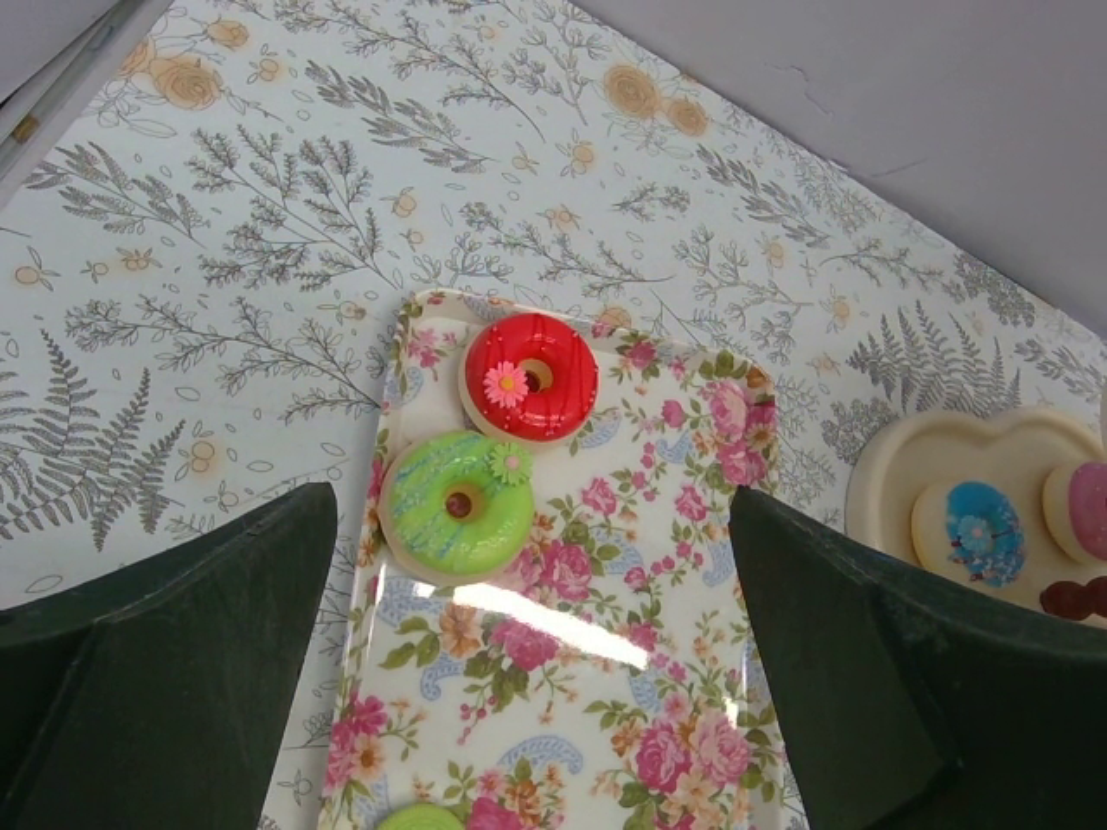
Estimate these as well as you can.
Operator: Tell me if the green donut at (459, 500) would slide into a 40 millimetres opening without touching the sides.
Robot: Nope
Operator: What gripper opening do I need for the red donut at (528, 370) in mm? Roughly is fine. Don't use digits.
Robot: Sixty-five millimetres
Operator: Tell me how far it is between the green donut at (459, 500) and the red donut at (528, 370). Answer in mm. Roughly is fine. Don't use digits.
Robot: Seventy-one millimetres
Operator: How far from the camera would you say the red donut at (528, 370) is in mm? Roughly is fine. Don't use digits.
Robot: Three hundred twenty-four millimetres
